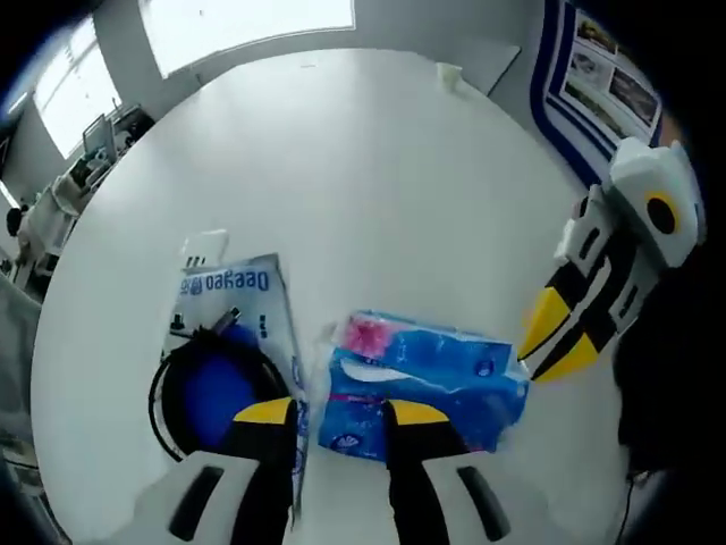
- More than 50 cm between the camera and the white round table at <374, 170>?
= No
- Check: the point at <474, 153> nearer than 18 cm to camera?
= No
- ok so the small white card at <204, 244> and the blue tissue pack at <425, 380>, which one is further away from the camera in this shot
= small white card
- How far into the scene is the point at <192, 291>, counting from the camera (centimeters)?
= 21.3
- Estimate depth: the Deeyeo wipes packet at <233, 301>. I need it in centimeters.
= 19.8
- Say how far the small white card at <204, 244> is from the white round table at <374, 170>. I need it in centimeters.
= 22.5
